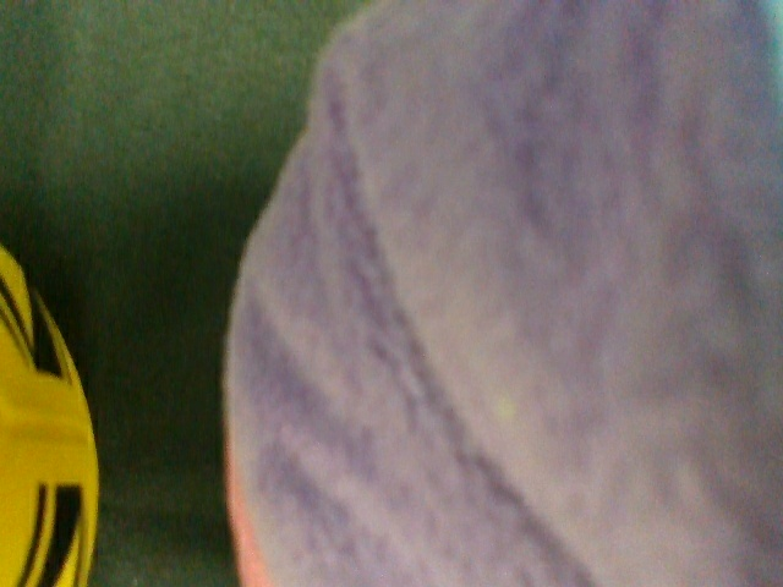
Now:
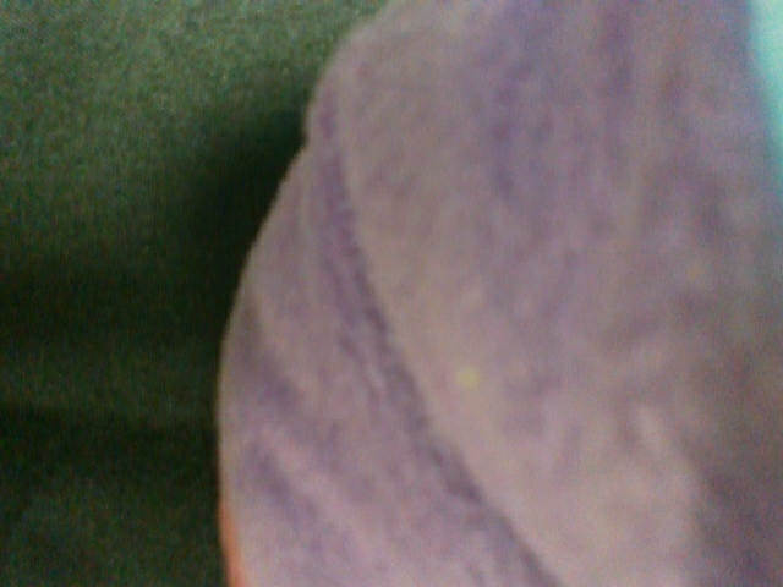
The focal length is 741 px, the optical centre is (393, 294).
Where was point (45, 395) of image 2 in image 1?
[172, 504]
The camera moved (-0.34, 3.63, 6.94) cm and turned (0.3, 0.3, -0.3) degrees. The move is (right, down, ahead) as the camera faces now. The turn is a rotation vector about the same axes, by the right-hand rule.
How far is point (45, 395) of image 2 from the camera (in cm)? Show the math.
In image 1: (172, 504)
Lens distortion: small
With the camera's turn undone = (172, 504) rotated by (-0.3, -0.3, 0.3) degrees = (166, 507)
Shift in x = 166 - 45 = 121 px
Pixels from centre = 166 - 393 = -227 px
Depth = (focal length × move right - pixels from centre × move ahead) / shift = (741 × (-0.34) - (-227) × 6.94) / 121 = (-251.94 - (-1575.38)) / 121 = 1323.44 / 121 = 10.9 cm
